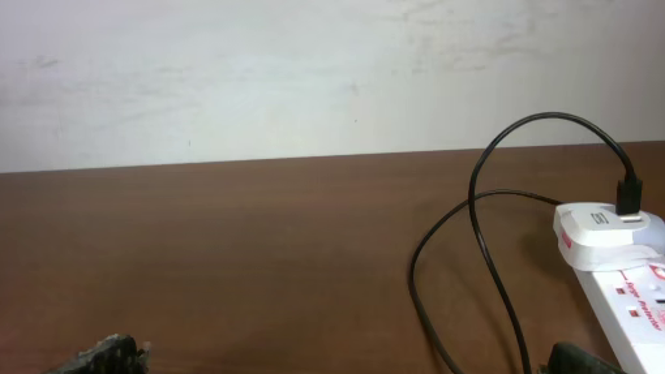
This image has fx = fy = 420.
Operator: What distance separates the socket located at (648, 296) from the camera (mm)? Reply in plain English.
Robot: The socket located at (648, 296) lies at roughly 283 millimeters from the camera.
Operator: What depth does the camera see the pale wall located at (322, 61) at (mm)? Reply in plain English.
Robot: The camera sees the pale wall located at (322, 61) at a depth of 592 millimeters.
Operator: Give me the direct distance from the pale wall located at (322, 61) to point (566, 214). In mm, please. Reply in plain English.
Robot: The pale wall located at (322, 61) and point (566, 214) are 379 millimeters apart.
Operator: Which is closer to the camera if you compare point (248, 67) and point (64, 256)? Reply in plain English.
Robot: Of point (248, 67) and point (64, 256), the camera is closer to point (64, 256).
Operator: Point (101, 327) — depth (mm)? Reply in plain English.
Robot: From where the picture was taken, point (101, 327) is about 370 millimeters away.
